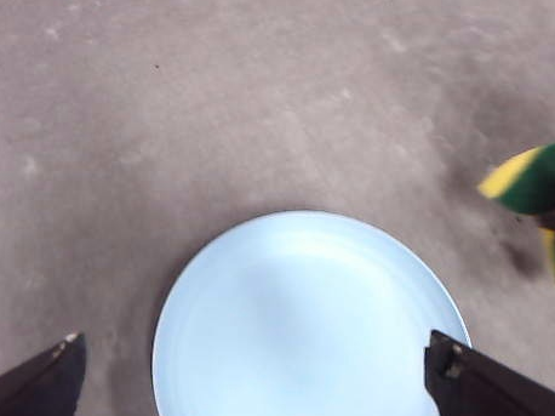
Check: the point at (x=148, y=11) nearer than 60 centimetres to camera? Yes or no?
yes

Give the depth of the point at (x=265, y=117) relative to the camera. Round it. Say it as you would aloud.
forty-five centimetres

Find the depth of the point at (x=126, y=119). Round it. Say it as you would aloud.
forty-three centimetres

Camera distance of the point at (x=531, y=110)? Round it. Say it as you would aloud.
forty-nine centimetres

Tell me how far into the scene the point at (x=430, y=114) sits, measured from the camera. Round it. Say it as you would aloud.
forty-seven centimetres

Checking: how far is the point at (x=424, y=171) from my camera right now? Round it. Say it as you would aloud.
forty-four centimetres

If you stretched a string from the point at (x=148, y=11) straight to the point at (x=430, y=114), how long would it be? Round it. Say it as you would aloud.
twenty-six centimetres

